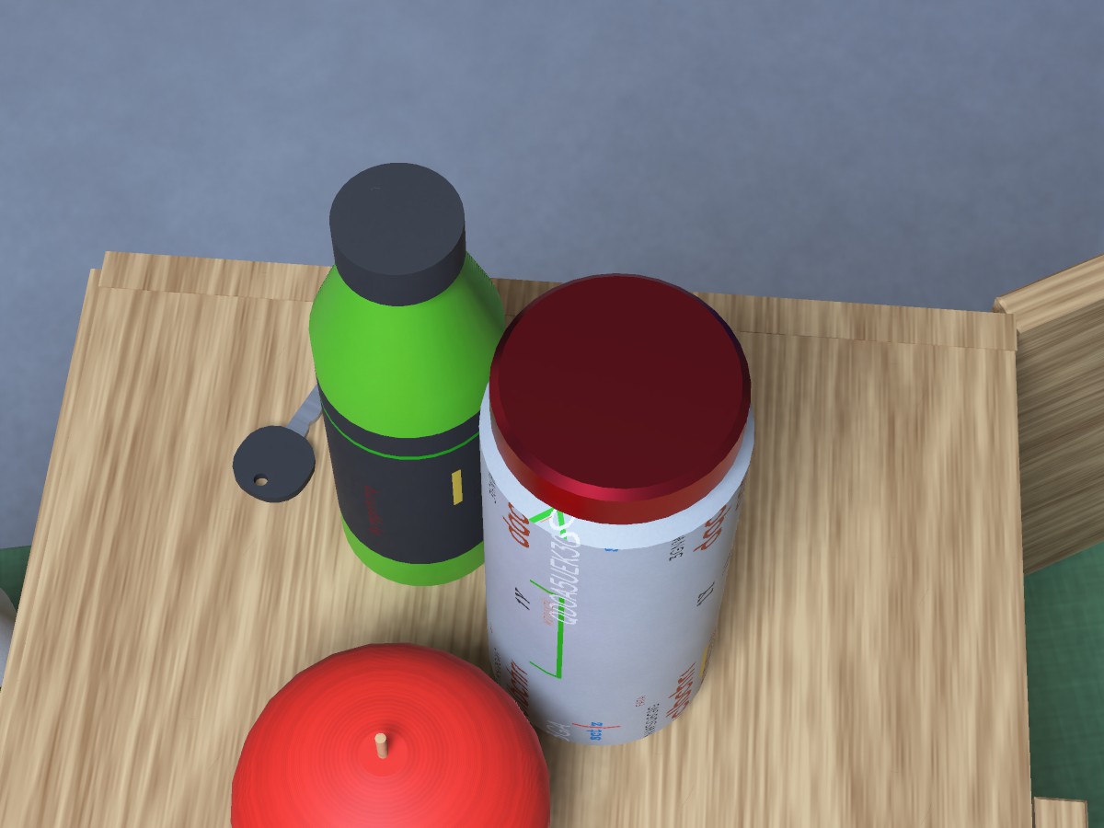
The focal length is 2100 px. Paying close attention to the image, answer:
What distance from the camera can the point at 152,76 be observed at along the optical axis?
1.874 meters

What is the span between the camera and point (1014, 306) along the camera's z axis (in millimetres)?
630

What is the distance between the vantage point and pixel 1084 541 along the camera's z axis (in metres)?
0.836

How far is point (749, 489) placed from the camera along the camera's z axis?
0.599 metres

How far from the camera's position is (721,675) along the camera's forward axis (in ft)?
1.877

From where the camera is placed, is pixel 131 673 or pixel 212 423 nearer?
pixel 131 673

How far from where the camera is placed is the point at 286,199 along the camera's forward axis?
1813mm

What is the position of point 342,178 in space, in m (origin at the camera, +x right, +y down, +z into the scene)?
(-0.182, -0.204, 1.824)

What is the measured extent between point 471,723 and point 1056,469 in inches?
12.82

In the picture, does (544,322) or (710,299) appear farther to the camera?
(710,299)

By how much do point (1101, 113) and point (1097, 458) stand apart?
118.2 centimetres

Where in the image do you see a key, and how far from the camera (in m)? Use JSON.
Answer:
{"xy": [279, 455], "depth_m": 0.599}

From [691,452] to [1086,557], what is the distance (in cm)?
45.5

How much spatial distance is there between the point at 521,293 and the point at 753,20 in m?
1.337

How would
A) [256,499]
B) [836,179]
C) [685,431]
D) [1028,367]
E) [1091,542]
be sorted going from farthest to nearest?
1. [836,179]
2. [1091,542]
3. [1028,367]
4. [256,499]
5. [685,431]

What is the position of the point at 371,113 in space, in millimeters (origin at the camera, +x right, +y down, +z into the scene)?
(-160, -266, 1857)

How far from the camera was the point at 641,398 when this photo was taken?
0.442 meters

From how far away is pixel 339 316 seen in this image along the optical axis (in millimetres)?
484
